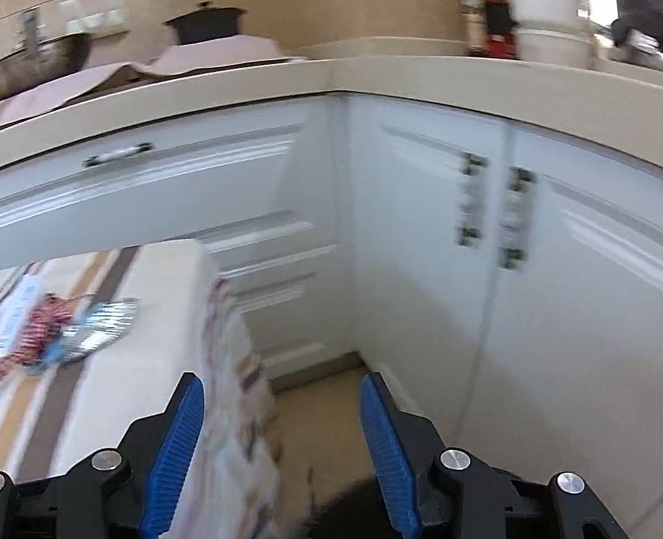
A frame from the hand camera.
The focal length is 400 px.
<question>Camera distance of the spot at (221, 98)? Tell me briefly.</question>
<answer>The camera is separated from the spot at (221, 98) by 60.9 cm.</answer>
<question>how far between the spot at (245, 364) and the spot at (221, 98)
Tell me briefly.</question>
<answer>The Euclidean distance from the spot at (245, 364) to the spot at (221, 98) measures 42.6 cm.</answer>
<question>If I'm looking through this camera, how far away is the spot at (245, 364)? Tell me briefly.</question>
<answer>Relative to the camera, the spot at (245, 364) sits at a depth of 53.0 cm.</answer>
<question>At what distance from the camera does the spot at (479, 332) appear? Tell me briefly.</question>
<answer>The depth of the spot at (479, 332) is 54.0 cm.</answer>
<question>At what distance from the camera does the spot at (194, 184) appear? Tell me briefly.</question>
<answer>From where the picture was taken, the spot at (194, 184) is about 67.1 cm away.</answer>
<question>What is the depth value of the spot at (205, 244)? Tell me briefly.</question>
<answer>The range from the camera to the spot at (205, 244) is 73.4 cm.</answer>
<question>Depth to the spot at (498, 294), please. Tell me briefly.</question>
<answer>The estimated depth of the spot at (498, 294) from the camera is 48.7 cm.</answer>
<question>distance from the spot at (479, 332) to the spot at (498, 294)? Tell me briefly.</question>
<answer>Measured point to point, the spot at (479, 332) and the spot at (498, 294) are 7.7 cm apart.</answer>
